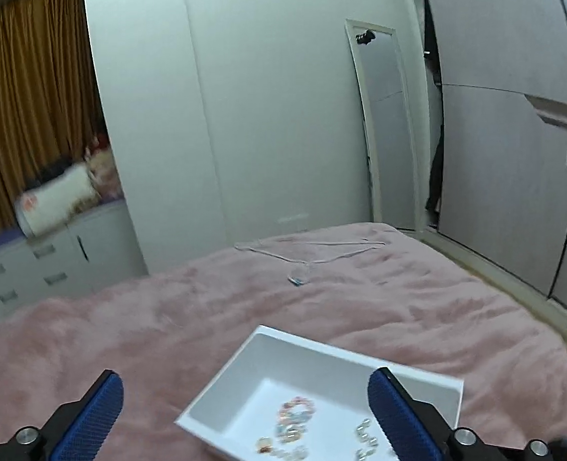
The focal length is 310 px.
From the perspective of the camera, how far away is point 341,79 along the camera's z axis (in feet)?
4.670

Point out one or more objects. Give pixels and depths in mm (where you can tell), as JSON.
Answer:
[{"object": "white tray", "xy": [340, 357], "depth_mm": 352}, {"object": "clothes hanger", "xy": [300, 279]}, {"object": "multicoloured bead bracelet", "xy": [298, 410]}]

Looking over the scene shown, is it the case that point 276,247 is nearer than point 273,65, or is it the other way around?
point 276,247

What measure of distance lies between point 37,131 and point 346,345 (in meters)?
2.100

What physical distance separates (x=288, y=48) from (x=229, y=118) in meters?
0.454

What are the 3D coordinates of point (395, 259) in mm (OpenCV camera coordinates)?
(271, 60, 705)

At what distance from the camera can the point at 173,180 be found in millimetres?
1173

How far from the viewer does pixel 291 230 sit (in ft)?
5.084

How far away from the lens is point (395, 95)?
1.609m

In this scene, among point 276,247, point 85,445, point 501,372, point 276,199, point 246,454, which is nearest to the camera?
point 85,445

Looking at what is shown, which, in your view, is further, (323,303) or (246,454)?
(323,303)

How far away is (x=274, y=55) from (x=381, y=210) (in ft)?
3.328

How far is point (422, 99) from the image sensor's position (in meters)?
1.694

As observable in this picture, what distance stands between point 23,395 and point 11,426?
0.076 meters

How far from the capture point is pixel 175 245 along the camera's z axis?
1258 mm

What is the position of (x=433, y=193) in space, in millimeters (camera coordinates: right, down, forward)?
(1006, -284, 1893)

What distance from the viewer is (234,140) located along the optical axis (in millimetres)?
1275

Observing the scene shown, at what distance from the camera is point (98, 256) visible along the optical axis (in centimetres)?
139.6
